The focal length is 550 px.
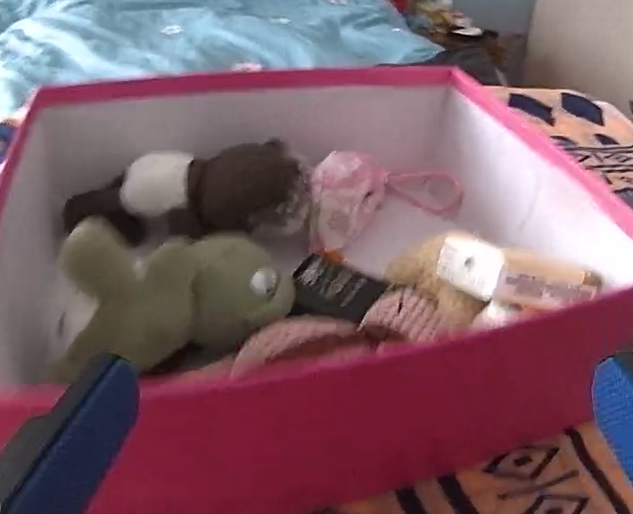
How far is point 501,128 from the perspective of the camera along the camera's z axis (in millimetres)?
334

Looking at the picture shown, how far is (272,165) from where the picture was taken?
1.053 feet

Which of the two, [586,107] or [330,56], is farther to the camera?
[330,56]

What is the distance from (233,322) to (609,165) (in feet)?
1.454

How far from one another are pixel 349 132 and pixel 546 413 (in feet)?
0.776

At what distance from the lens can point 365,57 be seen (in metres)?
1.146

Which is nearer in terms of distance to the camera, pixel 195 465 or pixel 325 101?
pixel 195 465

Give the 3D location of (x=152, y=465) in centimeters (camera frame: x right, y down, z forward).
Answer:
(-5.4, 6.9, 16.6)

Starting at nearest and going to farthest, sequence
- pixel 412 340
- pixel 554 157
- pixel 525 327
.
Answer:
pixel 525 327
pixel 412 340
pixel 554 157

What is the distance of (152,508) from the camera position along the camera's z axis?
0.608ft

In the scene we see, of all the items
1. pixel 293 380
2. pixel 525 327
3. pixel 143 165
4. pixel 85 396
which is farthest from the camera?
pixel 143 165

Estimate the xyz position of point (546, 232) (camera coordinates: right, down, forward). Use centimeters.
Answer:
(13.5, -1.3, 30.5)

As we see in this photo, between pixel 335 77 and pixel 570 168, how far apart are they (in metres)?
0.166

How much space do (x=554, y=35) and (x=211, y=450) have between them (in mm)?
2486

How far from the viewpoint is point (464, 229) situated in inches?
15.60

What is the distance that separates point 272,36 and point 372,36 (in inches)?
10.62

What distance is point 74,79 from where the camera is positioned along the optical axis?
2.839ft

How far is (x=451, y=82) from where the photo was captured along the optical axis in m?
0.378

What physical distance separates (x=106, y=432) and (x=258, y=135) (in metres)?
0.292

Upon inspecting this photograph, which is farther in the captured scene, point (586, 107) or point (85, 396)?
point (586, 107)

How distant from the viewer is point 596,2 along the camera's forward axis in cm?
184.9

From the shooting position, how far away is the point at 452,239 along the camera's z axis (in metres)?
0.275

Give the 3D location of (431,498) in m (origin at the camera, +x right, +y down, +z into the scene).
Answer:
(0.050, 0.112, 0.233)
